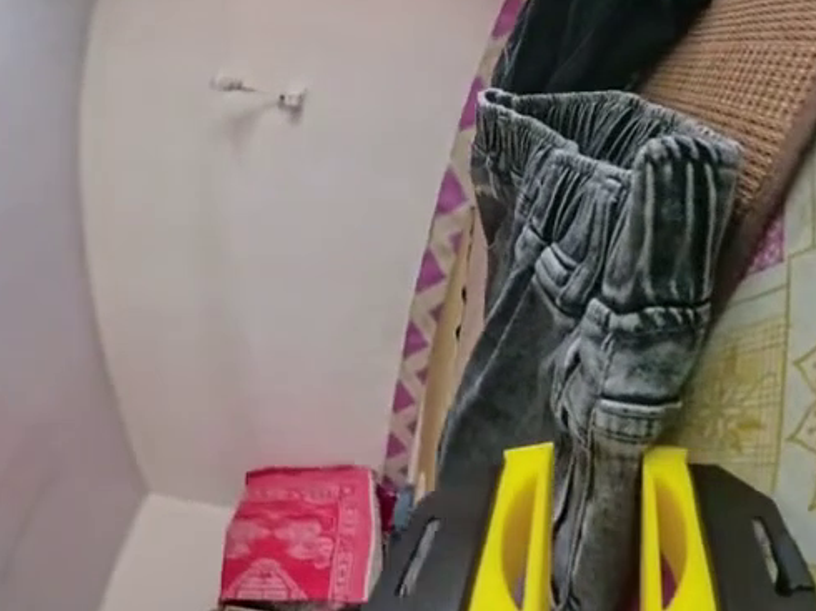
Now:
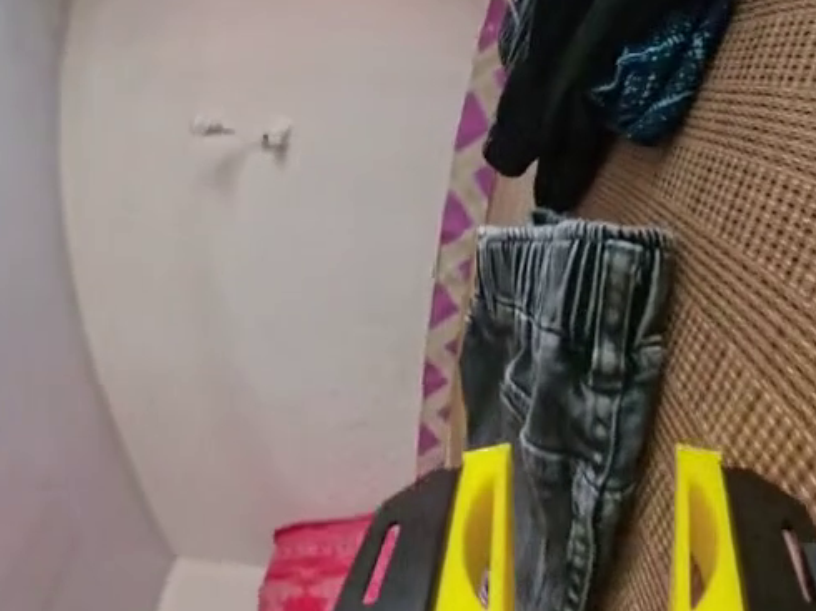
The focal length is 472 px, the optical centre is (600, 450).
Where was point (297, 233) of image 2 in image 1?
[302, 191]
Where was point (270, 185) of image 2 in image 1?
[282, 144]
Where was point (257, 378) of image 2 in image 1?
[247, 325]
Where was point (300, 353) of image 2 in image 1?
[292, 304]
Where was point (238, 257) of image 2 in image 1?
[244, 207]
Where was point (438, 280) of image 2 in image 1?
[429, 248]
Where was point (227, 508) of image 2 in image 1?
[203, 450]
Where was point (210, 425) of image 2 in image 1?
[196, 366]
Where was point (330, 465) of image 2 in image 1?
[308, 415]
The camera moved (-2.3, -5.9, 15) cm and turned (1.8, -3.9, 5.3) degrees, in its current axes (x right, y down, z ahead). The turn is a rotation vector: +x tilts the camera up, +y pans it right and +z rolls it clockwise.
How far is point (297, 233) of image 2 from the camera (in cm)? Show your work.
Match in image 1: (302, 191)
Lens distortion: too large to triangulate
Depth ≈ 155.2 cm
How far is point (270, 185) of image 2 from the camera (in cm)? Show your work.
Match in image 1: (282, 144)
Lens distortion: too large to triangulate
Depth ≈ 138.6 cm
